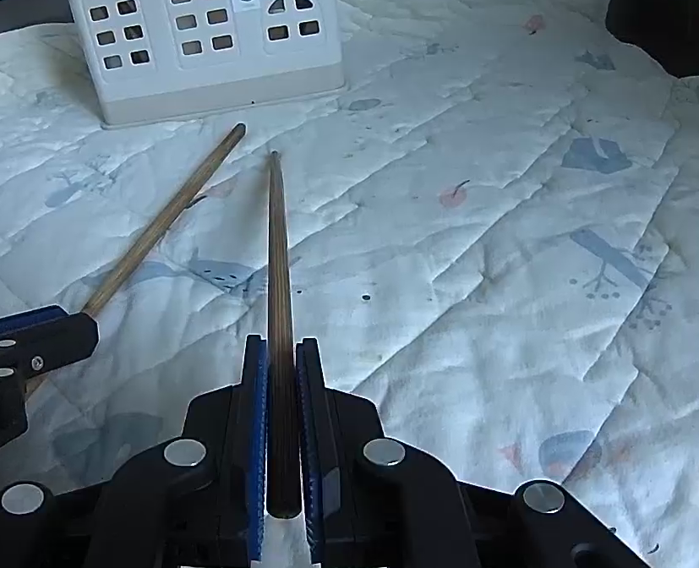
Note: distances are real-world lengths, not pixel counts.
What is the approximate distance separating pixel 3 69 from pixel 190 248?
41.8 centimetres

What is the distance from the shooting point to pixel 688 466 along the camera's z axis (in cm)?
13.4

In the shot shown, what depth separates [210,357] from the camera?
187 millimetres

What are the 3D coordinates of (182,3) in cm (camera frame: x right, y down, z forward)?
(-10.8, -18.7, 29.8)

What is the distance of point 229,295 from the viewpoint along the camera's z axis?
0.695 ft

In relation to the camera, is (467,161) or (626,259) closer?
(626,259)

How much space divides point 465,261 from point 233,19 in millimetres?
231

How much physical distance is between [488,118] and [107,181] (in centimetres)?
24.4

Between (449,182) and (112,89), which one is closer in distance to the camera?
(449,182)

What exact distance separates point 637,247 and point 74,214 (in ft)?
0.967

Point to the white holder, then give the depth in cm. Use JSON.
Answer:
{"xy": [204, 19], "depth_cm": 30.9}

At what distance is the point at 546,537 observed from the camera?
65 mm

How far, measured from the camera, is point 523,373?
0.563 feet

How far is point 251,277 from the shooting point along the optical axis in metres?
0.219

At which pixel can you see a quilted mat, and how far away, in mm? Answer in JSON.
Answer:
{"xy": [572, 291], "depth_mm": 197}

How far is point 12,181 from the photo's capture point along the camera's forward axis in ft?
0.994

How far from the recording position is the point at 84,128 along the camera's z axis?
35.9 cm

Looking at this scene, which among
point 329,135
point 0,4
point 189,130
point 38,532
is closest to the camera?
point 38,532

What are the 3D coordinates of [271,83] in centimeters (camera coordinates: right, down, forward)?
(-5.4, -14.3, 34.9)
